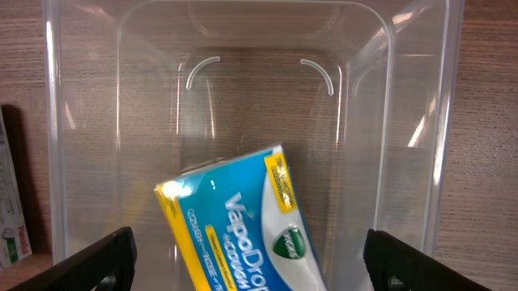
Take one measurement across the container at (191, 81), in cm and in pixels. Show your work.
Physical span ≈ 29.1 cm
Edge pixels: (49, 145), (444, 145)
Span in pixels = 444 − 49 = 395 px
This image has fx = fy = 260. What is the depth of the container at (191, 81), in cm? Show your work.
Depth = focal length × physical span ÷ span in pixels = 260 × 29.1 ÷ 395 = 19.2 cm
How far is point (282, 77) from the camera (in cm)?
18.3
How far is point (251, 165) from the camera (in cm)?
15.2
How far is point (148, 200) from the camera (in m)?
0.199
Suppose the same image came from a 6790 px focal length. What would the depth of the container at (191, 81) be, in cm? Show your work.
Depth = focal length × physical span ÷ span in pixels = 6790 × 29.1 ÷ 395 = 500.2 cm
